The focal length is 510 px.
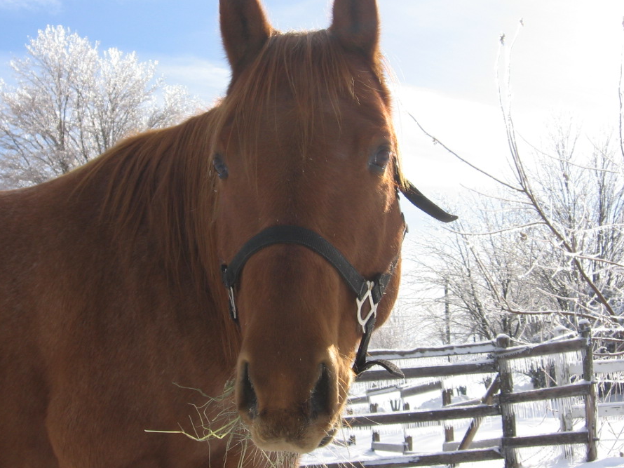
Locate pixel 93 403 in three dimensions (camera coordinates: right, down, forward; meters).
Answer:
(-0.83, 0.65, 1.95)

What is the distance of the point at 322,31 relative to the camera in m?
2.23

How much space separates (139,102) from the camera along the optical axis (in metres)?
24.3

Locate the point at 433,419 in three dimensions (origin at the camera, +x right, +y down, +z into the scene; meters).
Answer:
(1.97, 3.01, 8.35)

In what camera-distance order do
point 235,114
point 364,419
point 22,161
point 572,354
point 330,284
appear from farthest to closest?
1. point 22,161
2. point 364,419
3. point 572,354
4. point 235,114
5. point 330,284

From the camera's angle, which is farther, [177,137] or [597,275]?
[597,275]

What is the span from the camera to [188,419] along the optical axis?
6.53ft

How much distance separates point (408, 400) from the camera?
25384 mm

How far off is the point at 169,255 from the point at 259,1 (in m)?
1.20

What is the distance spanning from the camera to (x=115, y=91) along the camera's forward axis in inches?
937

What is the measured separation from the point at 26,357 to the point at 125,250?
579 millimetres

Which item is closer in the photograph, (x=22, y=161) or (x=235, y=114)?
(x=235, y=114)

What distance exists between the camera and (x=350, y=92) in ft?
6.52

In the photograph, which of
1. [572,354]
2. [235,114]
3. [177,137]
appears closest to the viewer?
[235,114]

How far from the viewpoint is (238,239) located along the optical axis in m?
1.83

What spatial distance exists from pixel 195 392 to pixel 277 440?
753 millimetres

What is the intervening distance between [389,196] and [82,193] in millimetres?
1473

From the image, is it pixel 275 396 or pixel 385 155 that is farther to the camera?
pixel 385 155

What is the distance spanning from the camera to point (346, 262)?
1745mm

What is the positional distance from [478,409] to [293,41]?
7575mm

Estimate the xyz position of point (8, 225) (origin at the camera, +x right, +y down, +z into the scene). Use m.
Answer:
(-1.42, -0.04, 2.38)

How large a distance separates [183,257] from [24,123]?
77.9 ft

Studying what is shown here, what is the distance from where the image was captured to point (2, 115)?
22.7 meters
